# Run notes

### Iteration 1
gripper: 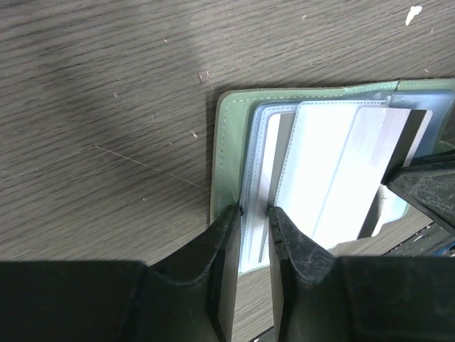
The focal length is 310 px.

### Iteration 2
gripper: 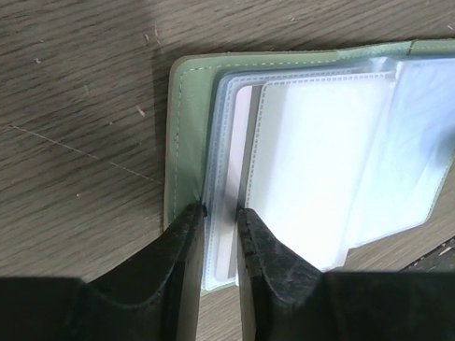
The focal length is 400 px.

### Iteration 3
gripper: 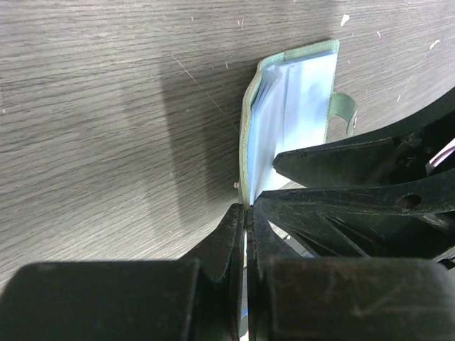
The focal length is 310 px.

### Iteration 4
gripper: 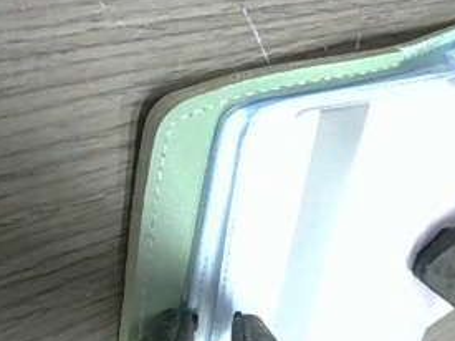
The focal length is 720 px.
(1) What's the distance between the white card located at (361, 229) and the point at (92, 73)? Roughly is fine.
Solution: 0.08 m
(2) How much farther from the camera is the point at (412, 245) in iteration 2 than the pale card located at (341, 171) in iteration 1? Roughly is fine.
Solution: 0.09 m
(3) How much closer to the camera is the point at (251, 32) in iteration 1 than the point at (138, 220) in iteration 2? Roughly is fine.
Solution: 0.03 m
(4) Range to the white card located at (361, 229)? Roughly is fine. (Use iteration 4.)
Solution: 0.16 m
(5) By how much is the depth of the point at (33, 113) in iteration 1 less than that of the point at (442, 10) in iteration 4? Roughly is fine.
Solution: 0.06 m
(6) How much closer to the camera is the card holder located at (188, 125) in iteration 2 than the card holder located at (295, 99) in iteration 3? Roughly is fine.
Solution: 0.08 m
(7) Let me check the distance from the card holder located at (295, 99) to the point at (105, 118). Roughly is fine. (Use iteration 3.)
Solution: 0.13 m
